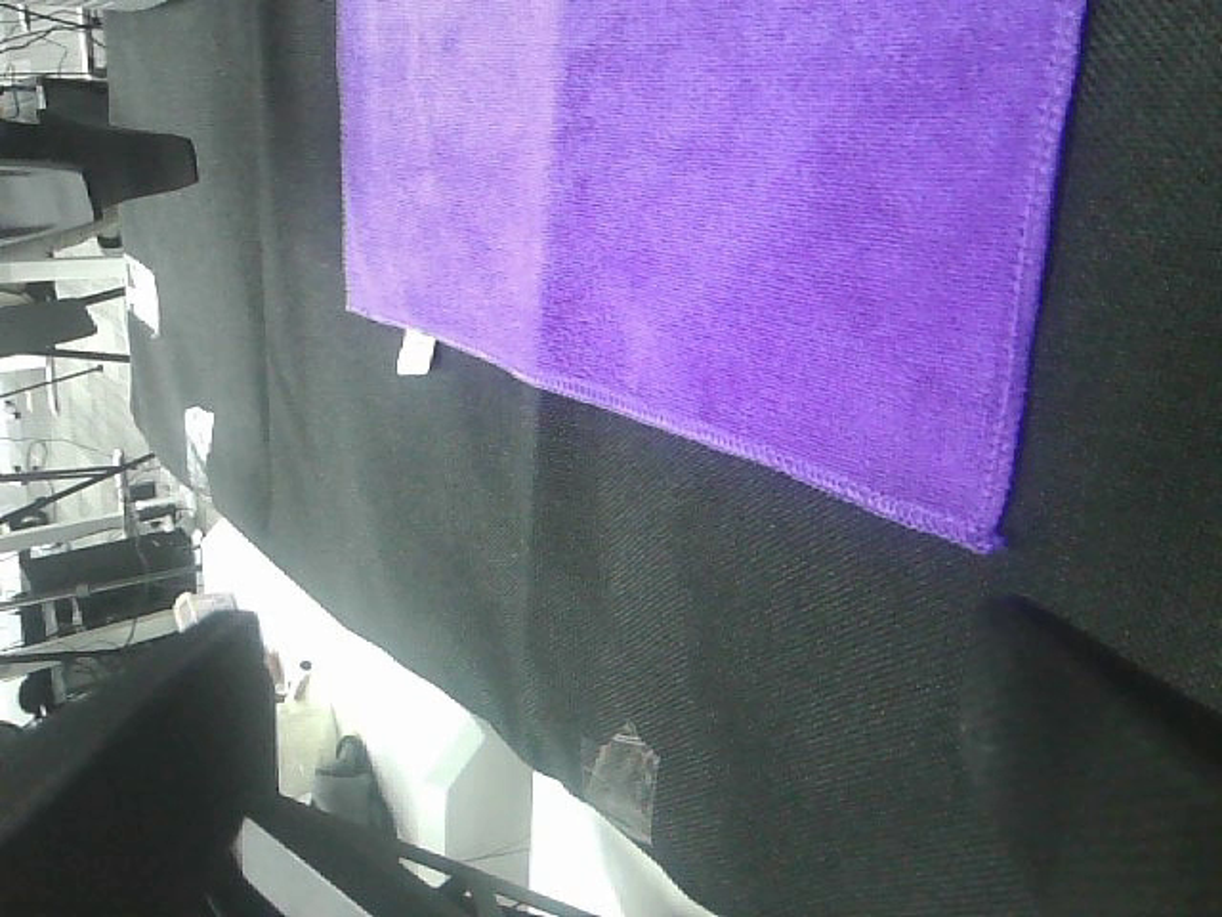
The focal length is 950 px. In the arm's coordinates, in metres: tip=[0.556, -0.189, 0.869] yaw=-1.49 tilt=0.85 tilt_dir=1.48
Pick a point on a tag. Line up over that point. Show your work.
Tag: pixel (417, 348)
Going straight down, the gripper lands at: (1045, 485)
Gap right in the picture ≈ -0.271 m
Gap up in the picture ≈ -0.004 m
Picture right, in the arm's axes = (cos(yaw), sin(yaw)) = (cos(-1.49), sin(-1.49)) = (0.081, -0.997)
Picture up, in the arm's axes = (-sin(yaw), cos(yaw)) = (0.997, 0.081)
Move = gap right · picture right + gap up · picture up = -0.271 · (0.081, -0.997) + (-0.004) · (0.997, 0.081) = (-0.026, 0.270) m
Target = tip + move = (0.556, -0.189) + (-0.026, 0.270) = (0.530, 0.081) m
Distance to move = √((-0.026)² + 0.270²) = 0.271 m
Lined up before moving (within 0.02 m)? 0.271 ≥ 0.02, so no
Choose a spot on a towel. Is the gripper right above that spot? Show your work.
Towel: pixel (745, 224)
Going straight down, the gripper lands at: (1045, 485)
Gap right in the picture ≈ -0.085 m
Gap up in the picture ≈ 0.052 m
Picture right, in the arm's axes = (cos(yaw), sin(yaw)) = (cos(-1.49), sin(-1.49)) = (0.081, -0.997)
Picture up, in the arm's axes = (-sin(yaw), cos(yaw)) = (0.997, 0.081)
Move = gap right · picture right + gap up · picture up = -0.085 · (0.081, -0.997) + 0.052 · (0.997, 0.081) = (0.045, 0.089) m
Target = tip + move = (0.556, -0.189) + (0.045, 0.089) = (0.601, -0.100) m
Distance to move = √(0.045² + 0.089²) = 0.100 m
Lined up (within 0.02 m)? 0.100 ≥ 0.02, so no
